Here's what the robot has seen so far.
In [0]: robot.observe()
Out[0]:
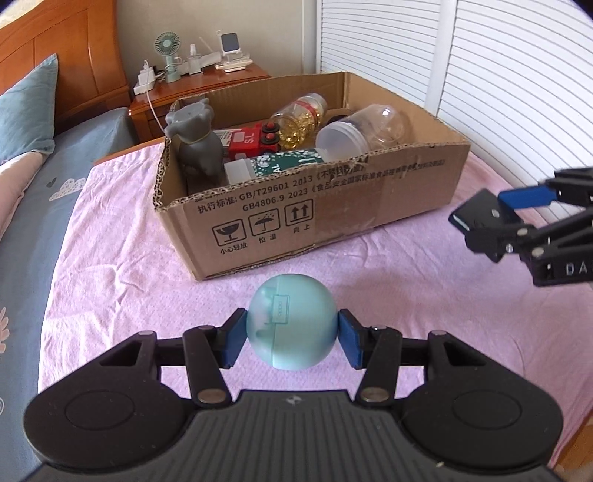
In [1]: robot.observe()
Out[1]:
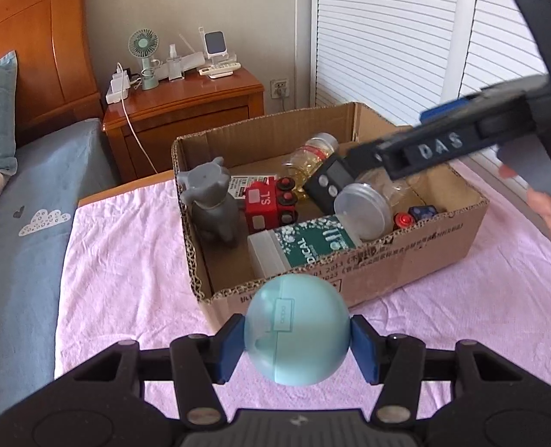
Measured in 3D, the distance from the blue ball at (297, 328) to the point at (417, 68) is 81.6 centimetres.
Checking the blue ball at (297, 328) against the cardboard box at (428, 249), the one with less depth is the blue ball.
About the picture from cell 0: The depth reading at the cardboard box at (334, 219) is 20.1 centimetres.
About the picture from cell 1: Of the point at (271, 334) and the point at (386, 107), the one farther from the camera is the point at (386, 107).
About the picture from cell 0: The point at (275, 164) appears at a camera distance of 20.1 centimetres.
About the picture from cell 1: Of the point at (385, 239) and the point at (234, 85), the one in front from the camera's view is the point at (385, 239).
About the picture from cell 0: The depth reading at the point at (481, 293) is 18.7 centimetres.
